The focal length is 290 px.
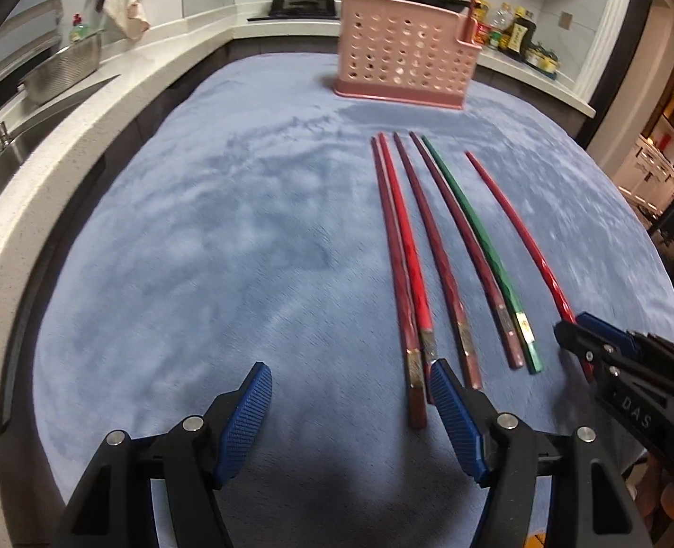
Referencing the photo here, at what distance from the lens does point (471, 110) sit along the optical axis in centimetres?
34.8

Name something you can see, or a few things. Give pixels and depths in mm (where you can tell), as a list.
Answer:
- steel bowl (61, 71)
- sink (23, 147)
- blue cloth (206, 244): 170 mm

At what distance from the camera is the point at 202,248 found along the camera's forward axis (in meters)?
0.169

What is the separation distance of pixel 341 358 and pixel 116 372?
130 millimetres

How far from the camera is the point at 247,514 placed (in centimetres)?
9.3

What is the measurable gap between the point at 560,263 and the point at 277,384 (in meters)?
0.231

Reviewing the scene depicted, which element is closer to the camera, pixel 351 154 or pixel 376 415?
pixel 376 415

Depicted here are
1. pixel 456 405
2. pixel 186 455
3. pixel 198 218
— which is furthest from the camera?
pixel 198 218

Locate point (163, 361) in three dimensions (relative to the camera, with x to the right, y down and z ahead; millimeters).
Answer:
(-94, 46, 131)

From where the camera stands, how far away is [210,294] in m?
0.154

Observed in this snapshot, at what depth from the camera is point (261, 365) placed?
11.3cm

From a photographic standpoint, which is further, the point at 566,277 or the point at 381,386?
the point at 566,277

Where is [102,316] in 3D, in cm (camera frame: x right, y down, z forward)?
(-14.8, 2.5, 13.8)

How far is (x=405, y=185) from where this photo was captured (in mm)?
221

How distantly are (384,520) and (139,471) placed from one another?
4.13 inches

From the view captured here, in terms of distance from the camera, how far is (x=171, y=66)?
1.067 feet

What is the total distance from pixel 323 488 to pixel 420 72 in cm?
42.2

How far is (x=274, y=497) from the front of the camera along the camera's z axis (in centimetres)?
10.0
